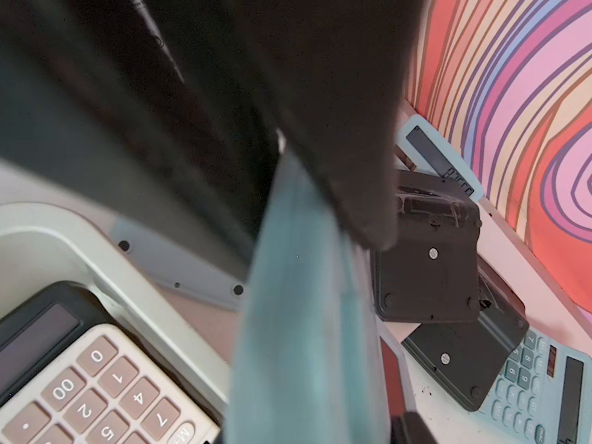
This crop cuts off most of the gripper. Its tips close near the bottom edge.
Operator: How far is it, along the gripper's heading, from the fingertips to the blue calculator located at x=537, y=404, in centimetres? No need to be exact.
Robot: approximately 21 cm
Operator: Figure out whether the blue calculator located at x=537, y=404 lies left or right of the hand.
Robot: right
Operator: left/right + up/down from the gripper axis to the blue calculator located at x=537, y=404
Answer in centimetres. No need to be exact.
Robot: right by 22 cm / down by 25 cm
